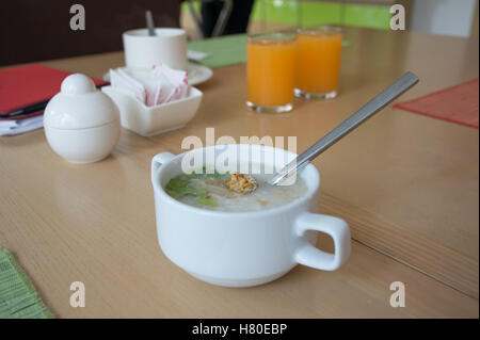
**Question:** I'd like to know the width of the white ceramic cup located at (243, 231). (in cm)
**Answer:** 9.8 centimetres

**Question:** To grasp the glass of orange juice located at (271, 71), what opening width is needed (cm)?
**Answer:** 5.5 centimetres

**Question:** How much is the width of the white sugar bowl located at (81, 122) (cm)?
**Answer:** 8.5 centimetres

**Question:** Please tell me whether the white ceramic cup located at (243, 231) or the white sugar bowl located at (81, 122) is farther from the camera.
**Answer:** the white sugar bowl

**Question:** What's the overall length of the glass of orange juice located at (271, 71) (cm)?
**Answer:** 8.9 centimetres

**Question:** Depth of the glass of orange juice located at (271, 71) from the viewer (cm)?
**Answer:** 80.4 centimetres

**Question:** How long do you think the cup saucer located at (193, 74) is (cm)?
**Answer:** 14.6 centimetres

